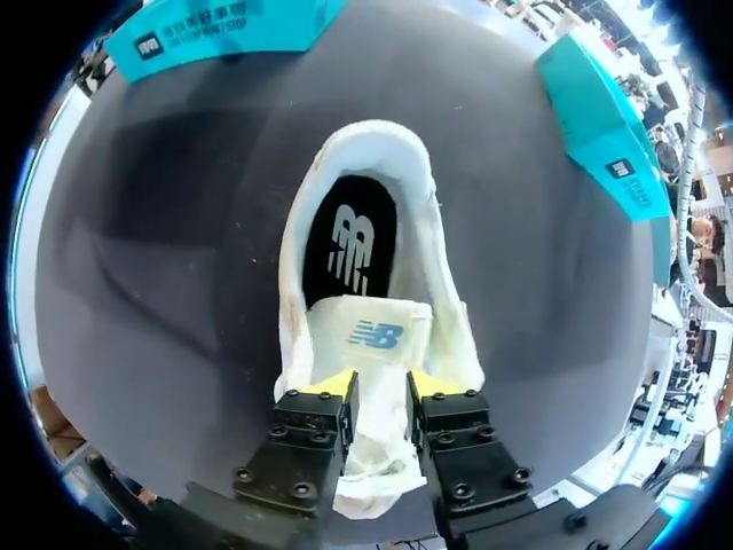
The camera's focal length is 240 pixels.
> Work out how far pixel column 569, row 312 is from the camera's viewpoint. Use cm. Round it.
26 centimeters.
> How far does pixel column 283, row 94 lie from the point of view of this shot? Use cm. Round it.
18 centimeters.
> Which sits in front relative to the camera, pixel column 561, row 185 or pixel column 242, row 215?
Pixel column 242, row 215.
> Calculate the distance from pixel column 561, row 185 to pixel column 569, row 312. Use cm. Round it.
18 centimeters.
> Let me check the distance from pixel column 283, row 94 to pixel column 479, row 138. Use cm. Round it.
22 centimeters.
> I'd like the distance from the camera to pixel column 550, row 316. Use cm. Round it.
25 centimeters.
